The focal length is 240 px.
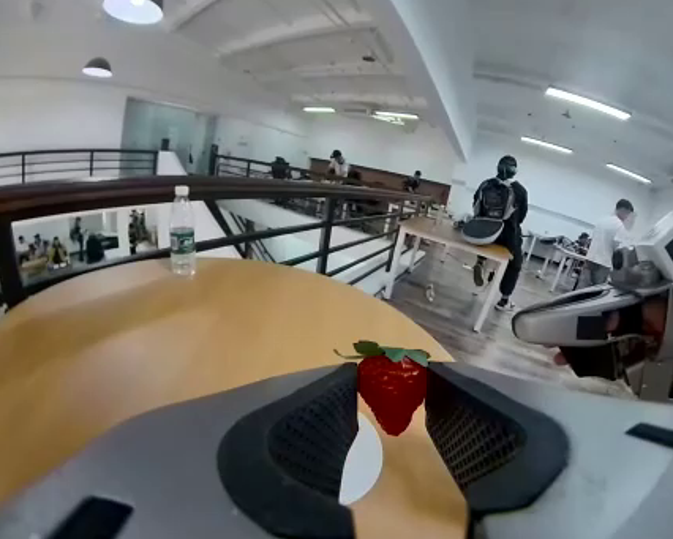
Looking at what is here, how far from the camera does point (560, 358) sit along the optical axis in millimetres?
155

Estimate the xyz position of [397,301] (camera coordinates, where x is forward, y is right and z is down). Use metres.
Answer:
(2.270, 0.584, 0.316)

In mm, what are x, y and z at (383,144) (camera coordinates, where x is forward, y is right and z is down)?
(5228, 1040, -3029)

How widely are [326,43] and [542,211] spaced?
571.5 cm

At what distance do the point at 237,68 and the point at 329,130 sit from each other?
2.85m

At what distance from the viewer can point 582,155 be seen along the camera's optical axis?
10.434ft

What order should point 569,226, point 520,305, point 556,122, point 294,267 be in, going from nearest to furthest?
1. point 294,267
2. point 520,305
3. point 556,122
4. point 569,226

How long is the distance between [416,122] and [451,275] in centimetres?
393.1

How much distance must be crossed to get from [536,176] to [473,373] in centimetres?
612.4

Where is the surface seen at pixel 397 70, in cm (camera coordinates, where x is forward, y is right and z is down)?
(363.5, 100.9, -388.2)

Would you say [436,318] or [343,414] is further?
[436,318]

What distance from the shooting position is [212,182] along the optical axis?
74.8cm

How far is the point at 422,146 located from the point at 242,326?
5.63 meters

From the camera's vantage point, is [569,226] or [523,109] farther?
[569,226]

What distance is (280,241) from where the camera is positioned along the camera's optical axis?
5078mm

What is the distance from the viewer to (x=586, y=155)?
3.12m

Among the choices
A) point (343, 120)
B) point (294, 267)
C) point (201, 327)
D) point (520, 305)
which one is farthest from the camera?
point (343, 120)

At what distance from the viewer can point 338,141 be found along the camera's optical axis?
5786 mm

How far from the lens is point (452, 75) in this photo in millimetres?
2051

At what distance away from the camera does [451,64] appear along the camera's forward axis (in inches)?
74.50

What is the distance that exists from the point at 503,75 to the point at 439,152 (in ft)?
7.23

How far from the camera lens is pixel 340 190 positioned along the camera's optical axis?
1334 mm
